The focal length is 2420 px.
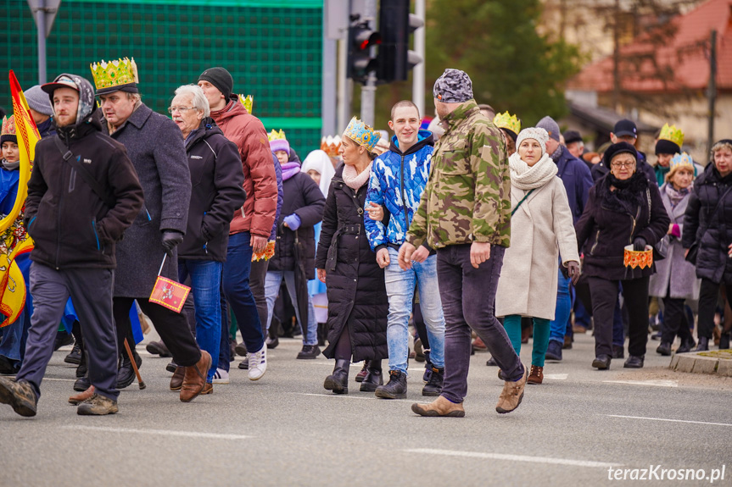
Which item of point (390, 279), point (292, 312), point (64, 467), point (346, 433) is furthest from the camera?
point (292, 312)

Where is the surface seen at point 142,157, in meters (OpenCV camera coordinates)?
(-1.42, -0.54, 15.37)

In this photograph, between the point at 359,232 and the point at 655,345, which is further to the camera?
the point at 655,345

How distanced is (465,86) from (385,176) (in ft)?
5.81

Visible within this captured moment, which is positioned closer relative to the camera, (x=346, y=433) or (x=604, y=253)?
(x=346, y=433)

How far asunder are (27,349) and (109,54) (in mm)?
25367

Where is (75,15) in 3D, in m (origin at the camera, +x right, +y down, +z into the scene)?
(-4.62, -3.64, 38.56)

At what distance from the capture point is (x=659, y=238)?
22953 mm

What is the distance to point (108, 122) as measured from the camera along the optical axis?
50.7ft

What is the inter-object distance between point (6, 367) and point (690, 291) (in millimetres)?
9842

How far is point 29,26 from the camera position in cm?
3812

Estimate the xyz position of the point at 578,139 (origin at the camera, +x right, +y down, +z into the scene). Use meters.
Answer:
(2.76, -1.36, 31.45)

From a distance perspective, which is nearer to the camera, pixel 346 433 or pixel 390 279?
pixel 346 433

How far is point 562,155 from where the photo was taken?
25000mm

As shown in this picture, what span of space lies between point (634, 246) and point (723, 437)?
8.11 meters

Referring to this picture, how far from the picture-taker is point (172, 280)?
15.3 metres

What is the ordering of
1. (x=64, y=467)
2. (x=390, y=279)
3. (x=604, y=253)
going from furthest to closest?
(x=604, y=253) → (x=390, y=279) → (x=64, y=467)

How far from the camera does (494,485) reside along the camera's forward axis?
1126 cm

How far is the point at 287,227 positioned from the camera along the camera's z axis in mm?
23719

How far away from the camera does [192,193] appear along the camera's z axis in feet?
54.9

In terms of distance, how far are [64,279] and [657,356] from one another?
1249 centimetres

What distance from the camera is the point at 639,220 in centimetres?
2303

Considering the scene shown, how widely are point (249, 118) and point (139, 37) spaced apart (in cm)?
2110
